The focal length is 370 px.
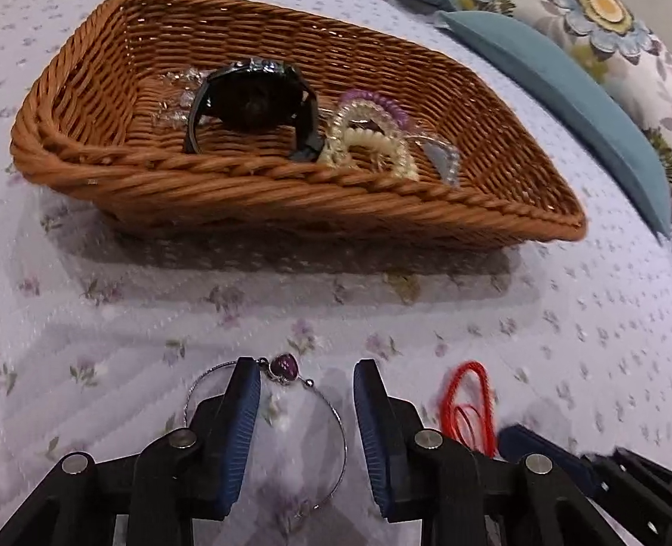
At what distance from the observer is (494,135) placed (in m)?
0.246

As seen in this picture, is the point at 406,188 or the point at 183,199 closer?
the point at 183,199

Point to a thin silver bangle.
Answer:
(338, 432)

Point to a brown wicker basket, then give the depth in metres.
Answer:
(175,176), 0.087 metres

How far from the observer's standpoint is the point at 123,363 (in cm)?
10.3

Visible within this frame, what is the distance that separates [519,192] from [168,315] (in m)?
0.225

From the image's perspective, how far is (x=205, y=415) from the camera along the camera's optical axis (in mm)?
88

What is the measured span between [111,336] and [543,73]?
2.497 feet

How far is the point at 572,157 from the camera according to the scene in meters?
0.496

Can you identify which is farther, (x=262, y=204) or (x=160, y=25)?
(x=160, y=25)

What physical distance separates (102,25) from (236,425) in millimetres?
185

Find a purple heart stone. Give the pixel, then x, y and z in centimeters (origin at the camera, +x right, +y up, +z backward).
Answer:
(285,369), at (-1.8, -3.5, -12.9)

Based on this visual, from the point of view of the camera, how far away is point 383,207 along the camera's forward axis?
11.4 cm

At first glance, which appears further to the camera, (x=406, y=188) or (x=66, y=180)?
(x=406, y=188)

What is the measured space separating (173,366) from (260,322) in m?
0.038

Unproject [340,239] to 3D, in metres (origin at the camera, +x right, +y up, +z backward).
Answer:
(0.002, 0.016, -0.180)

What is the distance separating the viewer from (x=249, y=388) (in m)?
0.102

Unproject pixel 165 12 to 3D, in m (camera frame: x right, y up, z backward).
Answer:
(-0.104, 0.166, -0.170)

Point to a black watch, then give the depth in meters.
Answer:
[252, 104], 0.156 meters

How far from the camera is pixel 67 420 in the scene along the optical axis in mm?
83

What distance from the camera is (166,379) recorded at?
0.351 ft
